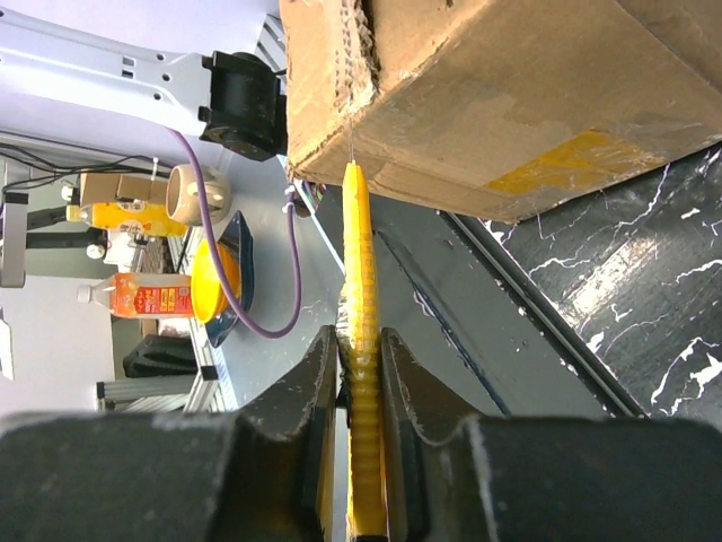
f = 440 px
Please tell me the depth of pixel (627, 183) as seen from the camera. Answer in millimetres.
roughly 256 mm
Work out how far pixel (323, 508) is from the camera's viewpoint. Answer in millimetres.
roughly 77 mm
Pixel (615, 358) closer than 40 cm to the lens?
yes
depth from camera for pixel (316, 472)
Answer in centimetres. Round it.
roughly 7 cm
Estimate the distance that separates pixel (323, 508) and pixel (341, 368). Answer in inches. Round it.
roughly 2 in
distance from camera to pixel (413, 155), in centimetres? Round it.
roughly 20 cm
